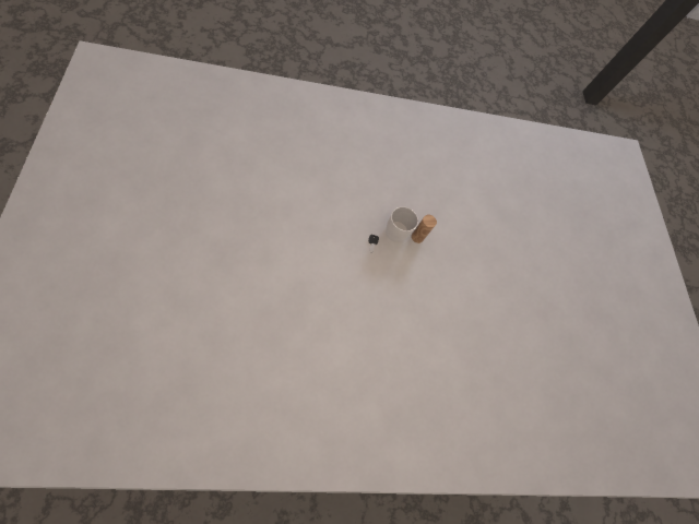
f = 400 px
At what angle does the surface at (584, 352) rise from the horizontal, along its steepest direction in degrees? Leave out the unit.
0
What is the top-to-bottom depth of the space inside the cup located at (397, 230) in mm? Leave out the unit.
47
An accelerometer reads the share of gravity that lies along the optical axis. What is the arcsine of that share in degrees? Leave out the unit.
64
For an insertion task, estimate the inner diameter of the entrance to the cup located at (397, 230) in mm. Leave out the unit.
48
